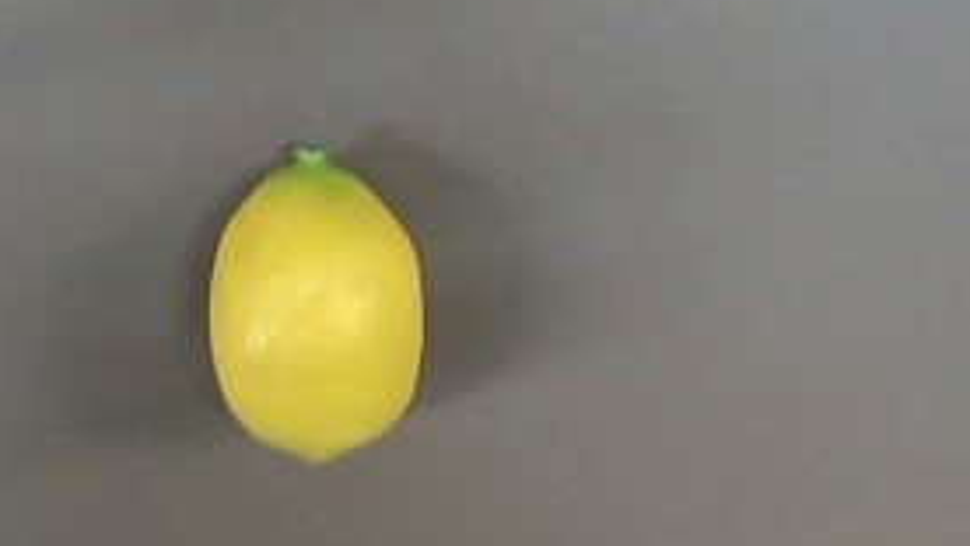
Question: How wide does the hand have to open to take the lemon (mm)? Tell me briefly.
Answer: About 59mm, judging by the image.

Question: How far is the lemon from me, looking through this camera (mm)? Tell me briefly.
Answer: The camera is 367mm from the lemon.

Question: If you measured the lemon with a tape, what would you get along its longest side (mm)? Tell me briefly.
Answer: It comes to about 90mm.

